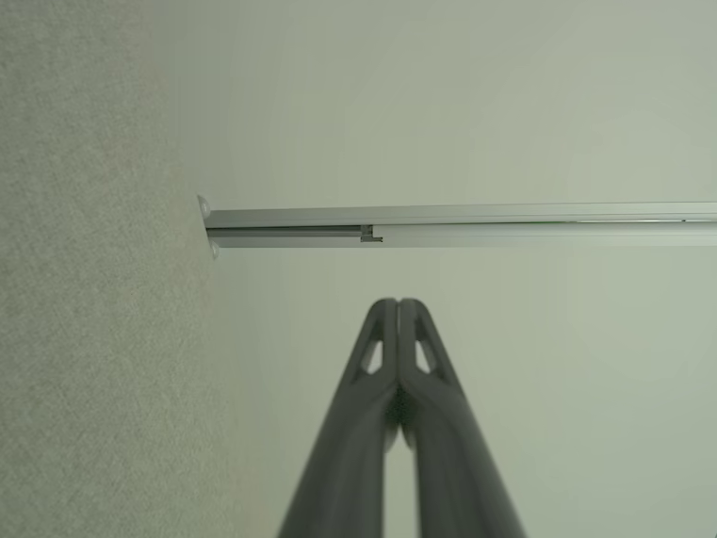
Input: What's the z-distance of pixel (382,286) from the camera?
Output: 0.755 m
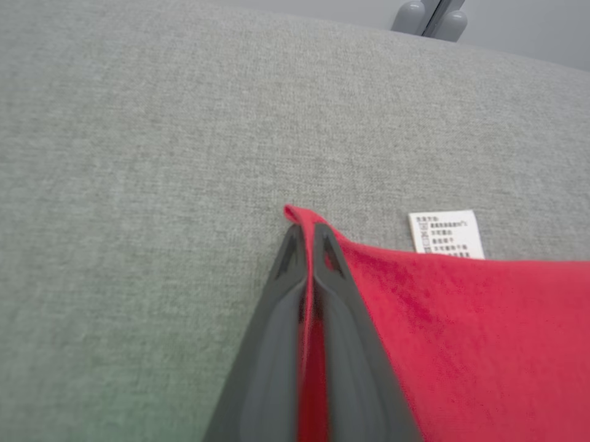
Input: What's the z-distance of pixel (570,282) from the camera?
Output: 0.104 m
